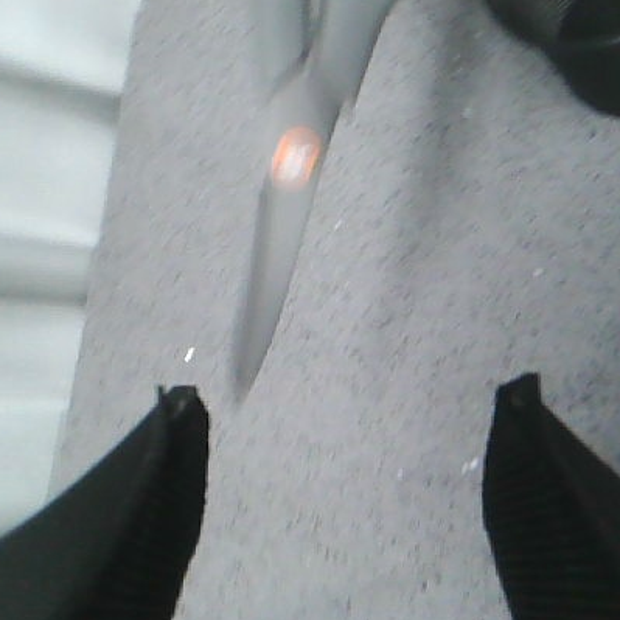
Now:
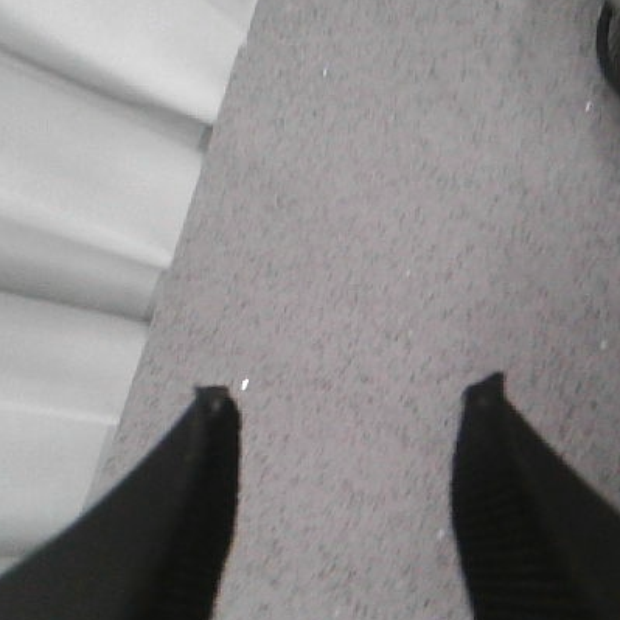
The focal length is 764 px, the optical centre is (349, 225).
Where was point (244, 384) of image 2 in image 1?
[190, 353]
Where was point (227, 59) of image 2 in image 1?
[126, 21]
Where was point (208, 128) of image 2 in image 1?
[116, 99]
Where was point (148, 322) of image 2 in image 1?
[83, 304]
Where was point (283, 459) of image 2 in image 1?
[238, 425]
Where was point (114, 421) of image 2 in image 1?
[63, 406]
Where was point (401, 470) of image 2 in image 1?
[355, 420]
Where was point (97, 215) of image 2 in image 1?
[8, 204]
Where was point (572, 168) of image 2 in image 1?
[489, 99]
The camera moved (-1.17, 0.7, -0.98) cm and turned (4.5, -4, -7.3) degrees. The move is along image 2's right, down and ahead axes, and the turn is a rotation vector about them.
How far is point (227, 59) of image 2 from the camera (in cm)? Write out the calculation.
Same point in image 1: (126, 21)
Lens distortion: small
With the camera's turn undone = (126, 21) rotated by (-4.5, 4, 7.3) degrees = (209, 64)
Disparity in x = 209 - 227 = -18 px
Pixels from centre = 209 - 349 = -140 px
Depth = (focal length * move right - pixels from centre * move ahead) / disparity = (764 * (-1.17) - (-140) * (-0.98)) / (-18) = (-893.88 - 137.2) / (-18) = -1031.08 / (-18) = 57.3 cm
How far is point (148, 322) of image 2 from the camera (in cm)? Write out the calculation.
Same point in image 1: (83, 304)
Lens distortion: small
With the camera's turn undone = (83, 304) rotated by (-4.5, 4, 7.3) degrees = (128, 332)
Disparity in x = 128 - 148 = -20 px
Pixels from centre = 128 - 349 = -221 px
Depth = (focal length * move right - pixels from centre * move ahead) / disparity = (764 * (-1.17) - (-221) * (-0.98)) / (-20) = (-893.88 - 216.58) / (-20) = -1110.46 / (-20) = 55.5 cm
